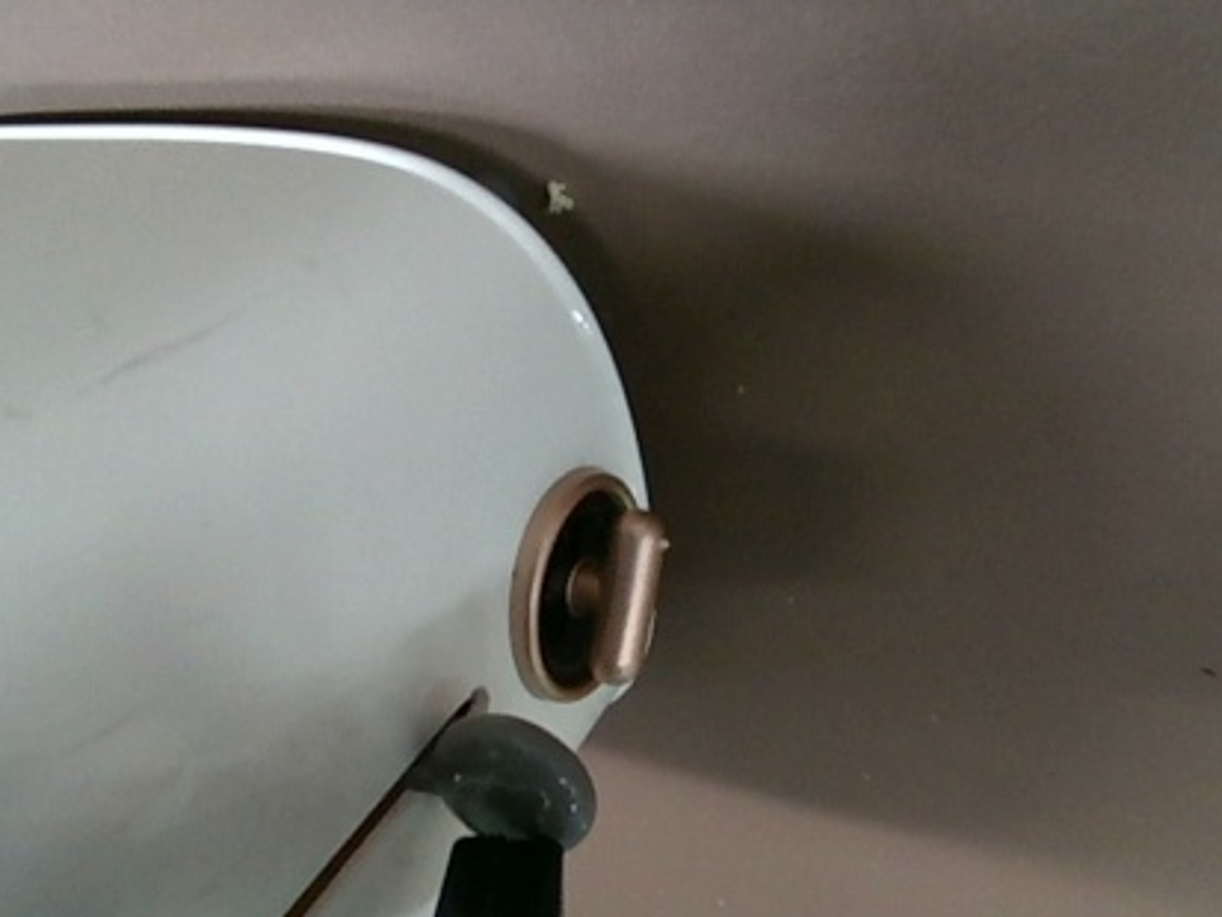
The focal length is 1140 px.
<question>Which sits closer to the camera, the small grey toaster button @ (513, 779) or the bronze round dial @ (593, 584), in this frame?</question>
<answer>the small grey toaster button</answer>
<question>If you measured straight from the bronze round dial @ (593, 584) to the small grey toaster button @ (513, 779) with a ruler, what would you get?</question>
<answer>47 mm</answer>
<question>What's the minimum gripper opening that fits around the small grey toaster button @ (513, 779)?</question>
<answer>16 mm</answer>
